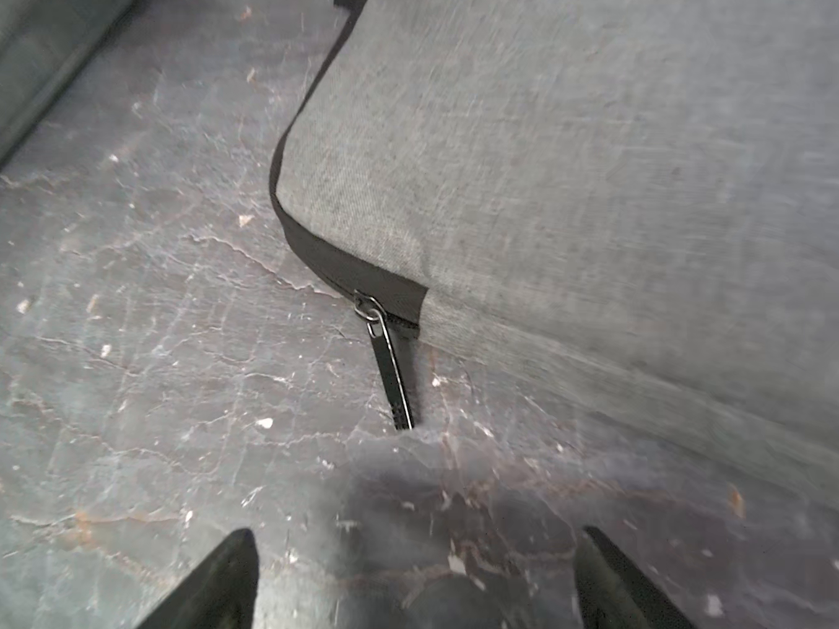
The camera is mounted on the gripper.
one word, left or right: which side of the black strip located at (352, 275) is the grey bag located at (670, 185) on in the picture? right
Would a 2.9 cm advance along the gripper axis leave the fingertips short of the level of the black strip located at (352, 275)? Yep
